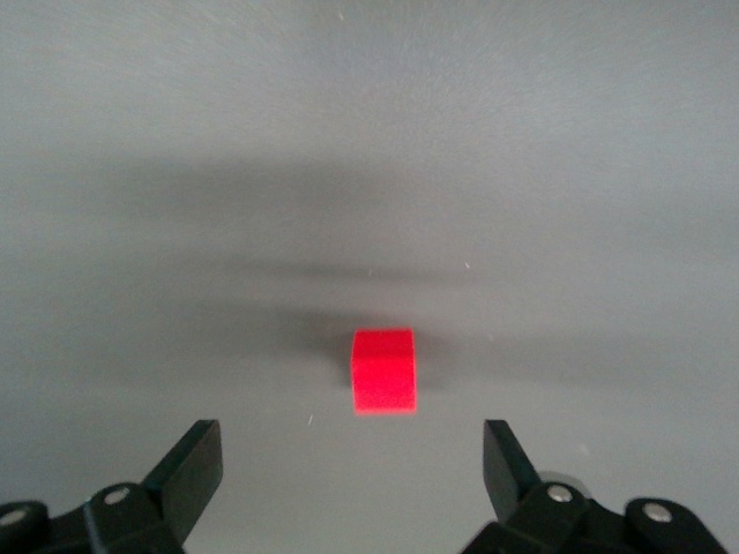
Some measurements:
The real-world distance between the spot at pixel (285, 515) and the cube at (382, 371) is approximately 17.1 centimetres.
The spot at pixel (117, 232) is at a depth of 25.4 centimetres.
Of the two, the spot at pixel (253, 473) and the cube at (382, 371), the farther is the spot at pixel (253, 473).
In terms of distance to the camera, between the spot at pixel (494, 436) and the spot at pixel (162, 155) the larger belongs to the spot at pixel (162, 155).
